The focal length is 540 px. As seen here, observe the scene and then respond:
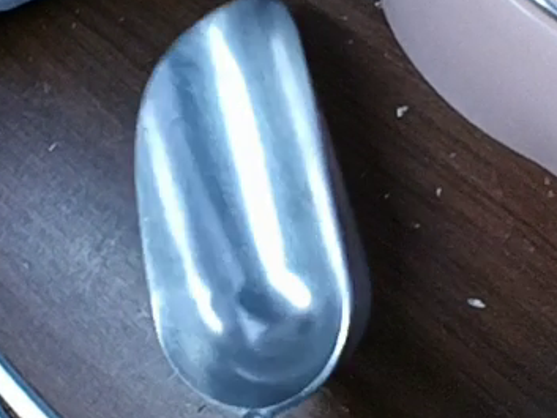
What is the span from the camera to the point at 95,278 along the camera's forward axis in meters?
0.175

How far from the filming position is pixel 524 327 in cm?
14.9

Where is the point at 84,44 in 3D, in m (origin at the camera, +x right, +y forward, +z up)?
(-0.074, 0.189, 0.062)

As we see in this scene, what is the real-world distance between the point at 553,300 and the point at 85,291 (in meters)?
0.152

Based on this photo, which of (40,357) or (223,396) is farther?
(40,357)

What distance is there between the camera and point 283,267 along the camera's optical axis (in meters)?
0.116

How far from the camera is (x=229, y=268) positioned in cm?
11.7

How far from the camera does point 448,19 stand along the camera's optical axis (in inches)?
5.28

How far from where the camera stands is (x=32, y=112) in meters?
0.189

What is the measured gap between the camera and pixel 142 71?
0.182m

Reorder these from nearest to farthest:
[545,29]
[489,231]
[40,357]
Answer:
[545,29], [489,231], [40,357]

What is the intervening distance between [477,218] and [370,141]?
4.1 cm

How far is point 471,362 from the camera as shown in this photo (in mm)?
150

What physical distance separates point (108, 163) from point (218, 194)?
0.077 meters

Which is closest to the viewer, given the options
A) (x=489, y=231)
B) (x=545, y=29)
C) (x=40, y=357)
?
(x=545, y=29)

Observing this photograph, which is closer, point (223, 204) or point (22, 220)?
point (223, 204)

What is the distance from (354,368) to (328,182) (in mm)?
70

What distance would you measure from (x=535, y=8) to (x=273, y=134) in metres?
0.067

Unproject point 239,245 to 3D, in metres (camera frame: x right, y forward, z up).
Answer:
(-0.009, 0.118, -0.008)

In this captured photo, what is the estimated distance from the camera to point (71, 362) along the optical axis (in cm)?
17.3

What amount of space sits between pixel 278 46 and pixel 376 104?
56 mm

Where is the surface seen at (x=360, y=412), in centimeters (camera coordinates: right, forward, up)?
(2.5, 15.4, -6.2)

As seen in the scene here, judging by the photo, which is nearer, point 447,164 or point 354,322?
point 354,322
